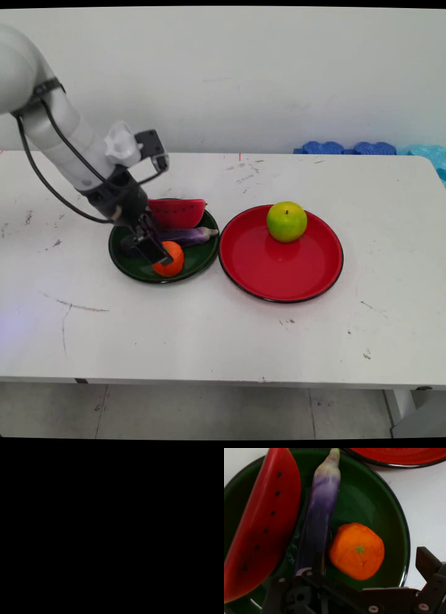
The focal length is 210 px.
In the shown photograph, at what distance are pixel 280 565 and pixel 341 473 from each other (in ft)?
0.410

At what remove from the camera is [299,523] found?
237mm

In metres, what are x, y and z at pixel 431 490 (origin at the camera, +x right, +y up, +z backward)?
(0.113, 0.047, -0.250)

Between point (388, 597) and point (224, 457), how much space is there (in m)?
0.233

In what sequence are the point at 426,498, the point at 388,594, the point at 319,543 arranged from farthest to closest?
the point at 426,498
the point at 319,543
the point at 388,594

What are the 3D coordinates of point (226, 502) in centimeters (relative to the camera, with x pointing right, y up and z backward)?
(-11.3, 3.0, -22.1)

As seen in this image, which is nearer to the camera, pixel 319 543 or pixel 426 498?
pixel 319 543

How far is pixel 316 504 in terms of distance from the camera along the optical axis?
0.211 meters

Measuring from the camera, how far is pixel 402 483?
250 mm

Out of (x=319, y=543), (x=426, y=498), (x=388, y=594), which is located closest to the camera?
(x=388, y=594)

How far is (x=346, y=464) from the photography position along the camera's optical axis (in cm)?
23.1

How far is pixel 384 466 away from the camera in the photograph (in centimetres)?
23.6

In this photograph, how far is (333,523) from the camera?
0.245 metres

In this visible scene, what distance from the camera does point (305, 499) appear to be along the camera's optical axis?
240 mm

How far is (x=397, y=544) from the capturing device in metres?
0.241

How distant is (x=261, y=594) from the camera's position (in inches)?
9.40

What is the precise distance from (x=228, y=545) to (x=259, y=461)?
0.317ft

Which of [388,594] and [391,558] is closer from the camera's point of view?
[388,594]

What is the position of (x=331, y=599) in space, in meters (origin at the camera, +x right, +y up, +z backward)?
(-0.002, -0.036, -0.111)

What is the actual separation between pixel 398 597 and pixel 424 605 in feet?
0.048

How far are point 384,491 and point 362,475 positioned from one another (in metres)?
0.030

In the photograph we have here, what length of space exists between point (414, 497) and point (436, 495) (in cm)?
2.6
